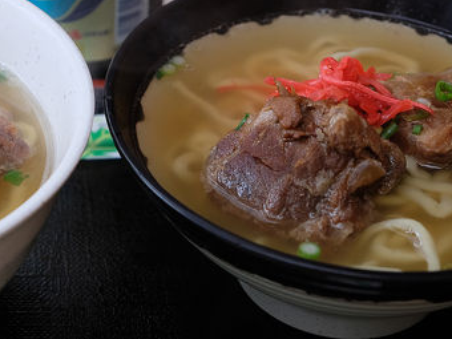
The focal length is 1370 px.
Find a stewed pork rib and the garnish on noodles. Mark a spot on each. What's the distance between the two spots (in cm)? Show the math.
Stewed pork rib: pixel (305, 169), depth: about 44.4 cm
Garnish on noodles: pixel (352, 89), depth: about 47.5 cm
Gap across the image: about 3.4 cm
Depth gap = 47.5 - 44.4 = 3.1 cm
Total distance = sqrt(gap across the image^2 + depth gap^2) = sqrt(3.4^2 + 3.1^2) = 4.6 cm
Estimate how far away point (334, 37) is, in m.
0.535
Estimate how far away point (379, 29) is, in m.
0.536
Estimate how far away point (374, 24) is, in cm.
53.8
